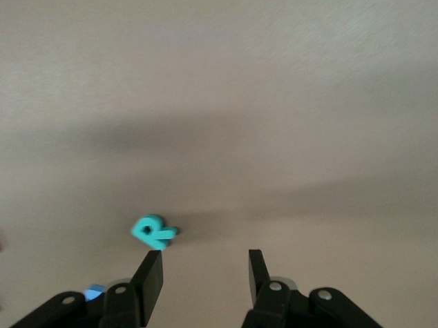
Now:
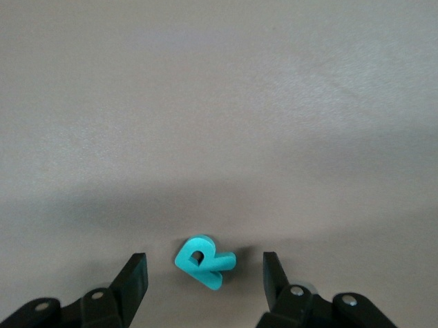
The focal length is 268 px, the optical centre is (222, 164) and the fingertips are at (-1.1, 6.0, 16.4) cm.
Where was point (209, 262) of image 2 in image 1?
[155, 233]
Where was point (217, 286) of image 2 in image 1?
[161, 248]
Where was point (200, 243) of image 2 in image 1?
[149, 221]
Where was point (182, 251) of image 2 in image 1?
[135, 225]
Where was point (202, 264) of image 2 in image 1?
[150, 234]
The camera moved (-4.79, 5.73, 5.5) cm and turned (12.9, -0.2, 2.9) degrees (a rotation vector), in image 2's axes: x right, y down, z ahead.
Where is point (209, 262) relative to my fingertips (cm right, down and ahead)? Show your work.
Match in image 1: (155, 233)
Lens distortion: small
Corrected for the turn = (155, 233) rotated by (-12.9, 0.2, -2.9) degrees = (155, 306)
Parallax in x = 155 - 209 = -54 px
Pixels from centre = 155 - 222 = -67 px
Depth = (focal length × move right - pixels from centre × move ahead) / parallax = (268 × (-4.79) - (-67) × 5.5) / (-54) = (-1283.72 - (-368.5)) / (-54) = -915.22 / (-54) = 16.9 cm
Right of the camera = (x - centre x) × depth / focal length = (209 - 222) × 16.9 / 268 = -0.8 cm
Down from the camera = (y - centre y) × depth / focal length = (262 - 164) × 16.9 / 268 = 6.2 cm
Offset = (right, down, depth) - fingertips = (-0.8, 6.2, 16.9) - (-1.1, 6.0, 16.4) = (0.3, 0.2, 0.5) cm
Would the fingertips close on that exact spot? yes
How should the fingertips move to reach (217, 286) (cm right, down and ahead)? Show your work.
Match in image 1: (161, 248)
Lens distortion: small
Corrected for the turn = (161, 248) rotated by (-12.9, 0.2, -2.9) degrees = (162, 324)
Parallax in x = 162 - 217 = -55 px
Pixels from centre = 162 - 222 = -60 px
Depth = (focal length × move right - pixels from centre × move ahead) / parallax = (268 × (-4.79) - (-60) × 5.5) / (-55) = (-1283.72 - (-330)) / (-55) = -953.72 / (-55) = 17.3 cm
Right of the camera = (x - centre x) × depth / focal length = (217 - 222) × 17.3 / 268 = -0.3 cm
Down from the camera = (y - centre y) × depth / focal length = (286 - 164) × 17.3 / 268 = 7.9 cm
Offset = (right, down, depth) - fingertips = (-0.3, 7.9, 17.3) - (-1.1, 6.0, 16.4) = (0.8, 1.9, 0.9) cm
Would the fingertips close on that exact spot? no
